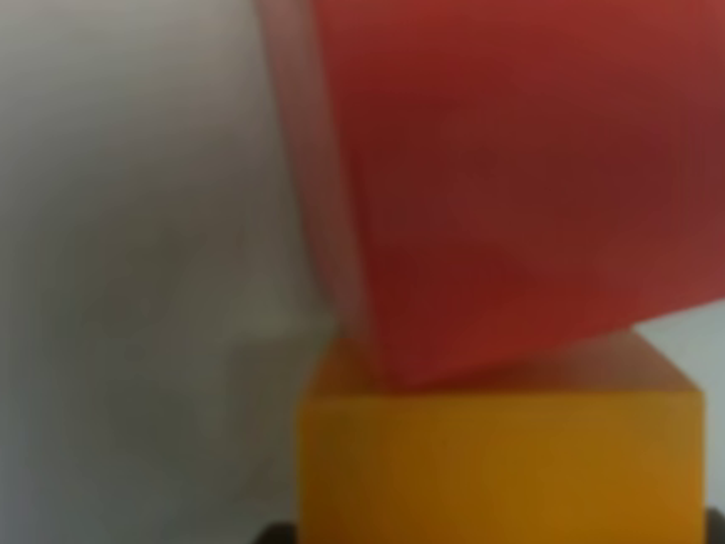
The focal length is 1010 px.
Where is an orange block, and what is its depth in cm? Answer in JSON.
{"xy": [501, 524], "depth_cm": 10.0}
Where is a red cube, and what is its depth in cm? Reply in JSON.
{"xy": [511, 94], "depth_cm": 9.0}
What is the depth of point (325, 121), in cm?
9.0
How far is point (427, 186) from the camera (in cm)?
9.1
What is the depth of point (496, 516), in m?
0.100
